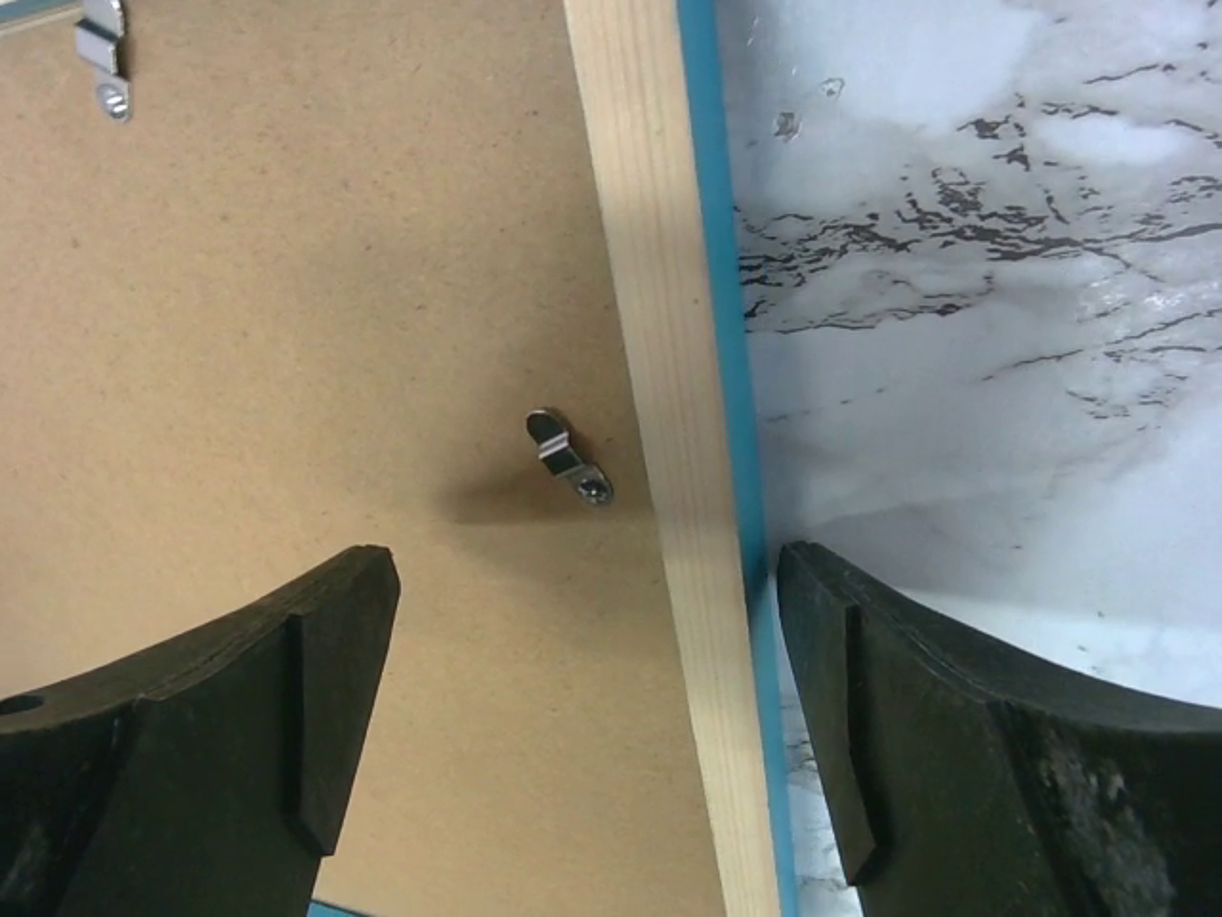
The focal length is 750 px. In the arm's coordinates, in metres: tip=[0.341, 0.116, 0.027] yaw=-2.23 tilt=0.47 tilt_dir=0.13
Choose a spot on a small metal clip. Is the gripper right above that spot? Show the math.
Small metal clip: at (548, 430)
Going straight down, the gripper lands at: (606, 527)
Error right in the picture ~ -0.011 m
Error up in the picture ~ 0.023 m
Picture right, in the arm's axes = (cos(yaw), sin(yaw)) = (cos(-2.23), sin(-2.23)) = (-0.612, -0.790)
Picture up, in the arm's axes = (-sin(yaw), cos(yaw)) = (0.790, -0.612)
Move = error right * picture right + error up * picture up = -0.011 * (-0.612, -0.790) + 0.023 * (0.790, -0.612) = (0.025, -0.005) m
Target = tip + move = (0.341, 0.116) + (0.025, -0.005) = (0.366, 0.111) m
Distance to move = sqrt(0.025**2 + (-0.005)**2) = 0.025 m
Lined up (within 0.02 m)? 0.025 >= 0.02, so no
